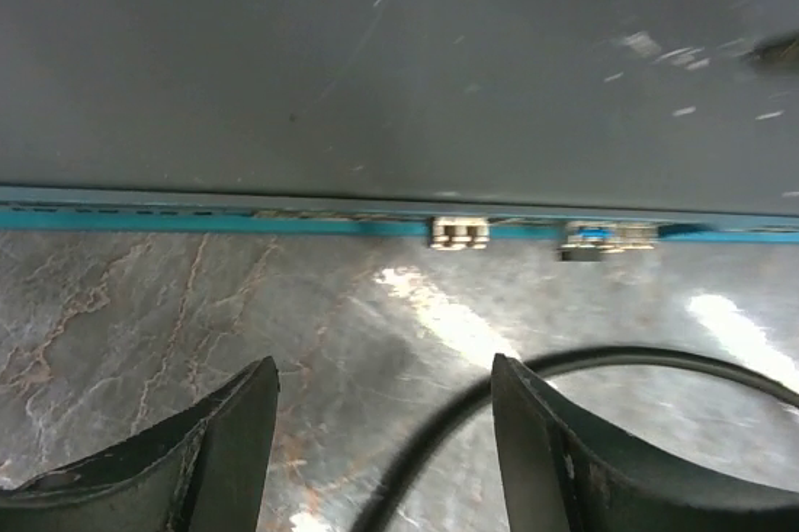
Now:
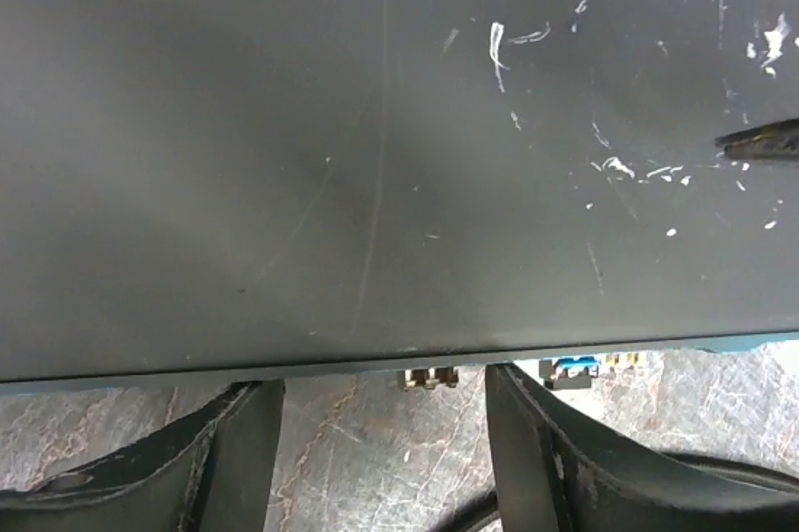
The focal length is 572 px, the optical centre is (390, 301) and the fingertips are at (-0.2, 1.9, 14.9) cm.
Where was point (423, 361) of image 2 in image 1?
[455, 209]
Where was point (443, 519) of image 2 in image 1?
[454, 398]
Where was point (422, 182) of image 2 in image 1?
[464, 34]
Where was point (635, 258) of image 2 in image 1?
[650, 133]
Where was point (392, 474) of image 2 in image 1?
[408, 349]
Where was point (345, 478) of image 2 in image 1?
[361, 351]
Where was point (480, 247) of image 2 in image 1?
[516, 103]
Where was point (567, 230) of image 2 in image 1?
[590, 99]
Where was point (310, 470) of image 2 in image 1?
[328, 340]
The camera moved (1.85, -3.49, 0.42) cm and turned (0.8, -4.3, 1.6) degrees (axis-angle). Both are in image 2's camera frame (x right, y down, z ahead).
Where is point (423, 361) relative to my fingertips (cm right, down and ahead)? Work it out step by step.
In image 1: (455, 209)
Lens distortion: small
Corrected for the turn = (455, 209) rotated by (-0.8, 4.3, -1.6) degrees = (496, 214)
Parallax in y = 214 - 361 = -147 px
Pixels from centre = 214 - 301 = -87 px
Depth = (focal length * move down - pixels from centre * move ahead) / parallax = (572 * (-3.49) - (-87) * 0.42) / (-147) = (-1996.28 - (-36.54)) / (-147) = -1959.74 / (-147) = 13.3 cm
Right of the camera = (x - centre x) * depth / focal length = (423 - 390) * 13.3 / 572 = 0.8 cm
Down from the camera = (y - centre y) * depth / focal length = (361 - 301) * 13.3 / 572 = 1.4 cm
Offset = (right, down, depth) - fingertips = (0.8, 1.4, 13.3) - (-0.2, 1.9, 14.9) = (1.0, -0.5, -1.6) cm
Would closing now pinch that exact spot? maybe
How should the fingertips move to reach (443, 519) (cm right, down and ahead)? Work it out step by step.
In image 1: (454, 398)
Lens distortion: small
Corrected for the turn = (454, 398) rotated by (-0.8, 4.3, -1.6) degrees = (501, 405)
Parallax in y = 405 - 519 = -114 px
Pixels from centre = 405 - 301 = 104 px
Depth = (focal length * move down - pixels from centre * move ahead) / parallax = (572 * (-3.49) - 104 * 0.42) / (-114) = (-1996.28 - 43.68) / (-114) = -2039.96 / (-114) = 17.9 cm
Right of the camera = (x - centre x) * depth / focal length = (443 - 390) * 17.9 / 572 = 1.7 cm
Down from the camera = (y - centre y) * depth / focal length = (519 - 301) * 17.9 / 572 = 6.8 cm
Offset = (right, down, depth) - fingertips = (1.7, 6.8, 17.9) - (-0.2, 1.9, 14.9) = (1.9, 4.9, 3.0) cm
Would closing now pinch that exact spot? no
